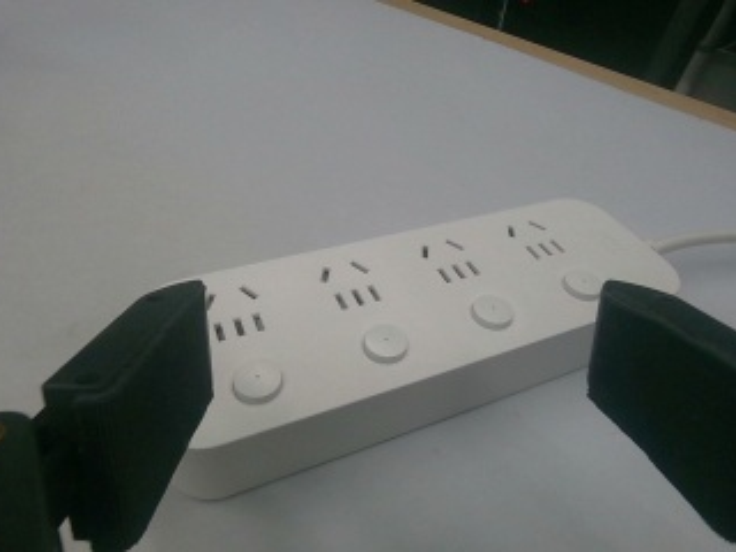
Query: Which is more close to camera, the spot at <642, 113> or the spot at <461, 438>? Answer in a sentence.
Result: It's the spot at <461, 438>.
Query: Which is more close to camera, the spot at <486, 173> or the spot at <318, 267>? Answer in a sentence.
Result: It's the spot at <318, 267>.
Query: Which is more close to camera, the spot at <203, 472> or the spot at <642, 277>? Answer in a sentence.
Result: It's the spot at <203, 472>.
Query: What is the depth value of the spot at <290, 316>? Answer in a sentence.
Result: It's roughly 163mm from the lens.
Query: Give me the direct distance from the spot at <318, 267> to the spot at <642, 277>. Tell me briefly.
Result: Roughly 126mm in a straight line.
